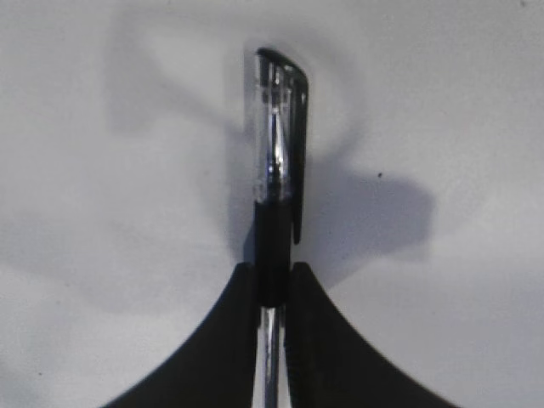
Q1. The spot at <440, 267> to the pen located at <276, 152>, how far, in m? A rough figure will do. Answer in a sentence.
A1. Measured in 3D, the distance from the spot at <440, 267> to the pen located at <276, 152> is 0.06 m.

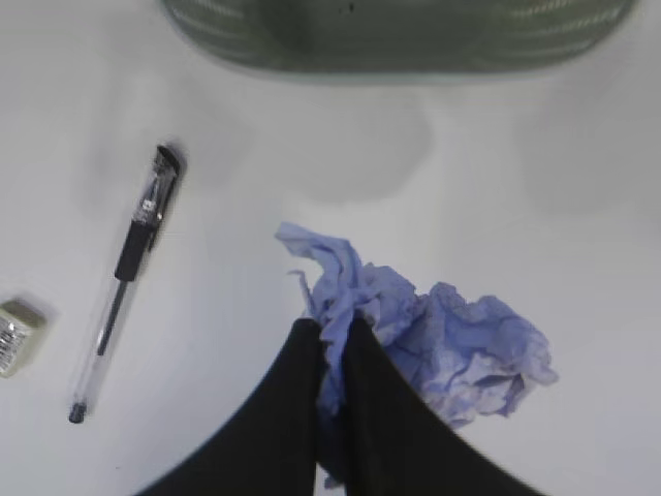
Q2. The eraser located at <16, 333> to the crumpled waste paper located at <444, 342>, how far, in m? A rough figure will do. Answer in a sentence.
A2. Measured in 3D, the distance from the eraser located at <16, 333> to the crumpled waste paper located at <444, 342> is 0.24 m.

